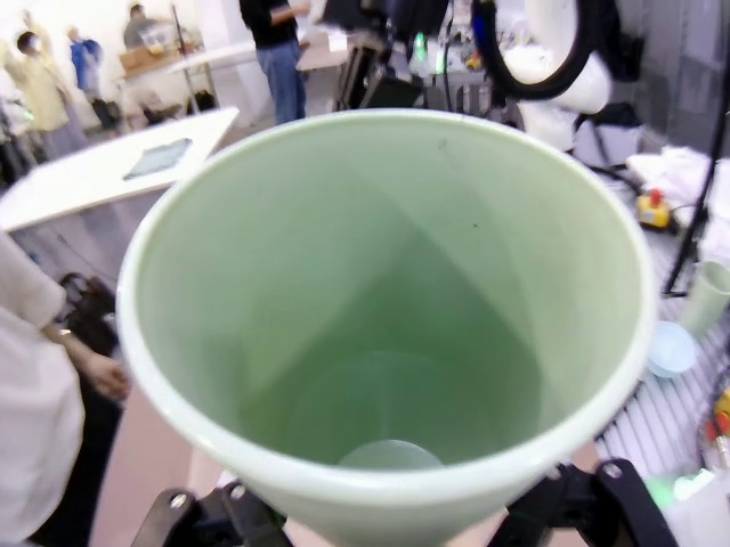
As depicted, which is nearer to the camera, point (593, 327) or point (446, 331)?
point (593, 327)

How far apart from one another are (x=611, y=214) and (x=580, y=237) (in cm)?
1.3

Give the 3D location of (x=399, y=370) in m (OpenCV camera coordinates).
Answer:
(0.014, 0.034, 0.153)

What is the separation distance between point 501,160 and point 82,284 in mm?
2301

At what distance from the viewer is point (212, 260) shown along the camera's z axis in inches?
3.85

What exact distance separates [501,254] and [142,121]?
4.658m

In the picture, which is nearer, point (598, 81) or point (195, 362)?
point (195, 362)

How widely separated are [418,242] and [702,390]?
0.747 m

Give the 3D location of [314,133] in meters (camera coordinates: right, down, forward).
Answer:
(-0.013, -0.040, 0.107)

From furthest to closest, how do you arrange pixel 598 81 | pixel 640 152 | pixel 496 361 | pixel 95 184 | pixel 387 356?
pixel 640 152 > pixel 95 184 > pixel 598 81 > pixel 387 356 > pixel 496 361

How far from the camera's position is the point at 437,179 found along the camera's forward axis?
0.116m

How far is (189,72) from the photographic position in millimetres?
3446

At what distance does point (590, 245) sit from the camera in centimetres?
8.5

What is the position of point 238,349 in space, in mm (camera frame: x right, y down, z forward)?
(-35, 19, 111)

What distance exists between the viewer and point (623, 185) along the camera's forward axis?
1020mm

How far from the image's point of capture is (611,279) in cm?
7.6

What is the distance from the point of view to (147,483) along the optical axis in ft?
1.343

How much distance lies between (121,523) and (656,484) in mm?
714

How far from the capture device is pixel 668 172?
903mm

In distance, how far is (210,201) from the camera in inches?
3.68

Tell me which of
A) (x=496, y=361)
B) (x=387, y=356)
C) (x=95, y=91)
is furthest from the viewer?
(x=95, y=91)

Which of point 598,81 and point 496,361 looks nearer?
point 496,361

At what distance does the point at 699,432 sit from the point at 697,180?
2.318 feet
